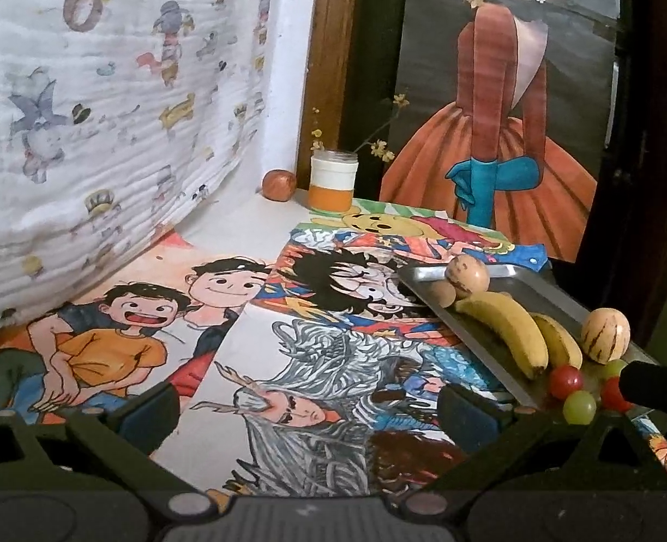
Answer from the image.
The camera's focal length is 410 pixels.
- Order the spot at (62, 270) and the spot at (535, 185) by distance to the camera: which is closest?
= spot at (62, 270)
- How far from the spot at (535, 185) is the spot at (62, 270)? Measure in m. Digits only.
= 1.053
- Under 0.1 meters from the camera, the spot at (108, 105)?
= no
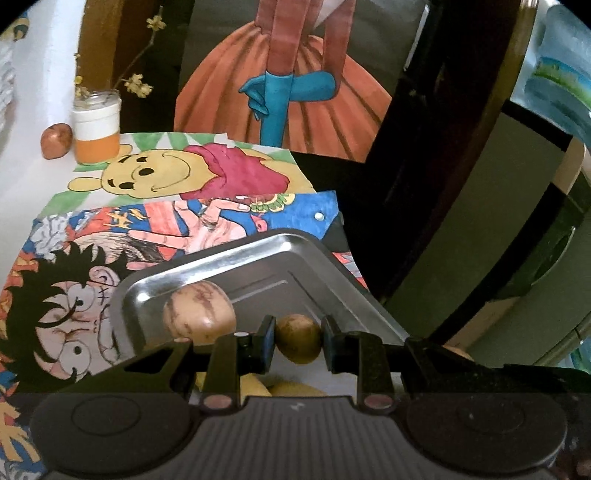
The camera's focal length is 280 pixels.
- Order the spot at (86, 349) and the spot at (344, 112) by distance to the camera: which is closest?
= spot at (86, 349)
- How far from the spot at (274, 141) is the spot at (505, 353)? Measure in m. Digits only.
= 1.011
- Under 0.51 meters from the camera, the spot at (274, 141)?
= no
